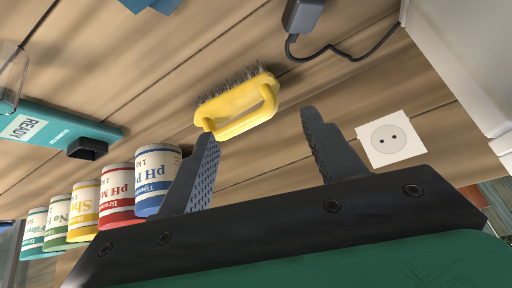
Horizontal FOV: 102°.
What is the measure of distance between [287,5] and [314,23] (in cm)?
3.5

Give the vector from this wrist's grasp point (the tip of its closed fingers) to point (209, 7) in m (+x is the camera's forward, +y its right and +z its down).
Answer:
(0.078, -0.052, -0.140)

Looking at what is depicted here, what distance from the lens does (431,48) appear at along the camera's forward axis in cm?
25.5

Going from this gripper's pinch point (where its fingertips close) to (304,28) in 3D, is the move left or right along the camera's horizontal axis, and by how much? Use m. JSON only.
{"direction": "right", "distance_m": 0.052}

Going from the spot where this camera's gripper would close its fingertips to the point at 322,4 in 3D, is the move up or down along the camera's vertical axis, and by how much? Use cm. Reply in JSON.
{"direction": "up", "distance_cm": 13.1}

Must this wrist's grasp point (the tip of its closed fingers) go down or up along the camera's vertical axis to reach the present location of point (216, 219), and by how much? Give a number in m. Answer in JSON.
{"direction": "down", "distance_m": 0.032}

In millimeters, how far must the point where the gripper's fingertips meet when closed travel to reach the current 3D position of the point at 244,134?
344

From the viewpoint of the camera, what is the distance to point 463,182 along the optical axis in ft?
0.96

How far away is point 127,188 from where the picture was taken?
0.49m

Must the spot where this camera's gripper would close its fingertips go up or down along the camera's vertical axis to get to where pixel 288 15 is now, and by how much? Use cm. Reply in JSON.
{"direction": "up", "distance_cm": 12.5}

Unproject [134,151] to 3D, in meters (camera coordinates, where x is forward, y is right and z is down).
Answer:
(0.477, -0.275, 0.017)

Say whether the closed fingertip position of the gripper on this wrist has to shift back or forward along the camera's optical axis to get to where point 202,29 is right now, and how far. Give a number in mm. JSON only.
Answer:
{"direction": "forward", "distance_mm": 99}

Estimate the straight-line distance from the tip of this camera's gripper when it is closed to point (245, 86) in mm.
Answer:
176

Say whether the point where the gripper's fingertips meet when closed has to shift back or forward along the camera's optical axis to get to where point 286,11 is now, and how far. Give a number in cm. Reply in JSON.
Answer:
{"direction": "forward", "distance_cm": 7.1}

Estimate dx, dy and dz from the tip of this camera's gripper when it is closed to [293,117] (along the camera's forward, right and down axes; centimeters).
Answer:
(29.2, 7.8, -4.7)

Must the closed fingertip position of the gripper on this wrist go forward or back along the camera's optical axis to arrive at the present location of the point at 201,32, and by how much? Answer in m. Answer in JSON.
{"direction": "forward", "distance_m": 0.103}

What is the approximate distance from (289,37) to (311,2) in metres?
0.05

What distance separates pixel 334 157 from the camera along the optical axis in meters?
0.09

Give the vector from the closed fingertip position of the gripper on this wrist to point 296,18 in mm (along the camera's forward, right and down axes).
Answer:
(66, 41, -121)

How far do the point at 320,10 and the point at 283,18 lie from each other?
0.128 feet
